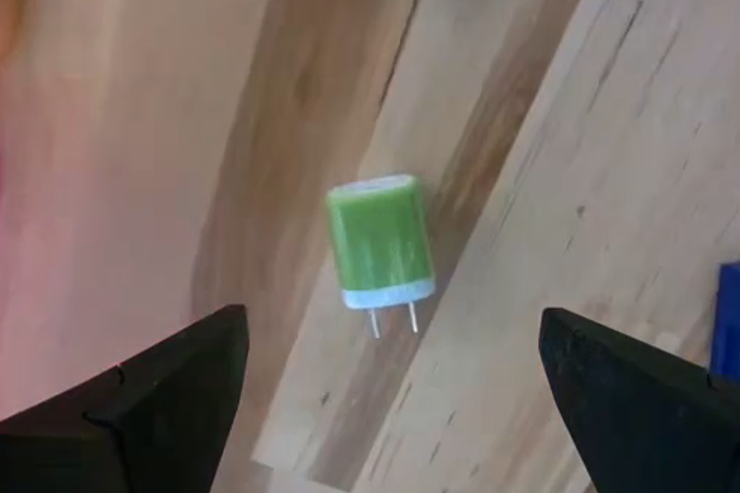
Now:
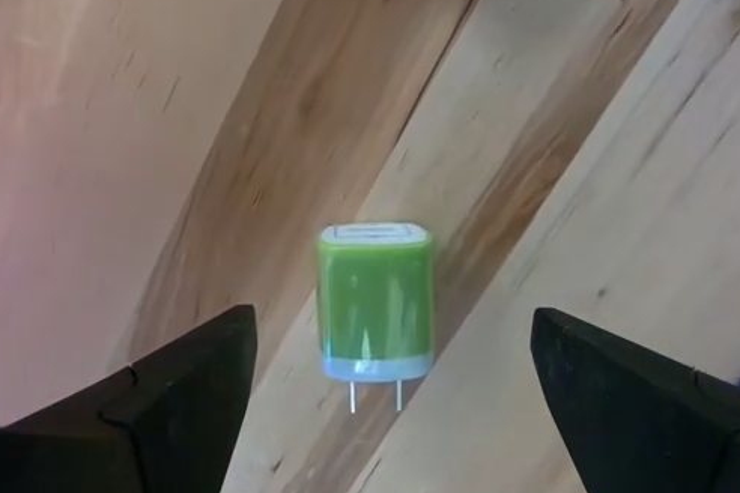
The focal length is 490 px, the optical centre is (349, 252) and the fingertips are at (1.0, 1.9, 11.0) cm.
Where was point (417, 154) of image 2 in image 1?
[400, 114]
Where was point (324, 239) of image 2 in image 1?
[330, 197]
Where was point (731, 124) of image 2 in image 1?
[674, 40]
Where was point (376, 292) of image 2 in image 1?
[378, 232]
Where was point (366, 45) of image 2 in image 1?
[342, 30]
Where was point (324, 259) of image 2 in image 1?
[332, 212]
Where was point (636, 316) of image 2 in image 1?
[614, 227]
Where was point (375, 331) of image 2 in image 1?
[382, 264]
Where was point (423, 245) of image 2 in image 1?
[411, 189]
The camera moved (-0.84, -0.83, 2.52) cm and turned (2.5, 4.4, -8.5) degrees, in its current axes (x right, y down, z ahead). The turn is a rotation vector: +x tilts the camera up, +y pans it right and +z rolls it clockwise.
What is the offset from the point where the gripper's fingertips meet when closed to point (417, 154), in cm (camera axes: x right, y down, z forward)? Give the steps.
Same point in image 1: (400, 114)
Lens distortion: small
Corrected for the turn = (400, 114) rotated by (-2.5, -4.4, 8.5) degrees = (380, 144)
Shift in x = 380 − 417 = -37 px
Pixels from centre = 380 − 349 = 31 px
Depth = (focal length × move right − pixels from centre × move ahead) ÷ shift = (490 × (-0.84) − 31 × 2.52) ÷ (-37) = (-411.6 − 78.12) ÷ (-37) = -489.72 ÷ (-37) = 13.2 cm
Right of the camera = (x − centre x) × depth ÷ focal length = (417 − 349) × 13.2 ÷ 490 = 1.8 cm
Down from the camera = (y − centre y) × depth ÷ focal length = (154 − 252) × 13.2 ÷ 490 = -2.6 cm
Offset = (right, down, depth) − fingertips = (1.8, -2.6, 13.2) − (1.0, 1.9, 11.0) = (0.8, -4.5, 2.2) cm
Between the fingers? no
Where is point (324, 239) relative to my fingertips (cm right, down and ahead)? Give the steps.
Same point in image 1: (330, 197)
Lens distortion: small
Corrected for the turn = (330, 197) rotated by (-2.5, -4.4, 8.5) degrees = (299, 213)
Shift in y = 213 − 239 = -26 px
Pixels from centre = 213 − 252 = -39 px
Depth = (focal length × move down − pixels from centre × move ahead) ÷ shift = (490 × (-0.83) − (-39) × 2.52) ÷ (-26) = (-406.7 − (-98.28)) ÷ (-26) = -308.42 ÷ (-26) = 11.9 cm
Right of the camera = (x − centre x) × depth ÷ focal length = (324 − 349) × 11.9 ÷ 490 = -0.6 cm
Down from the camera = (y − centre y) × depth ÷ focal length = (239 − 252) × 11.9 ÷ 490 = -0.3 cm
Offset = (right, down, depth) − fingertips = (-0.6, -0.3, 11.9) − (1.0, 1.9, 11.0) = (-1.6, -2.2, 0.9) cm
Between the fingers? no
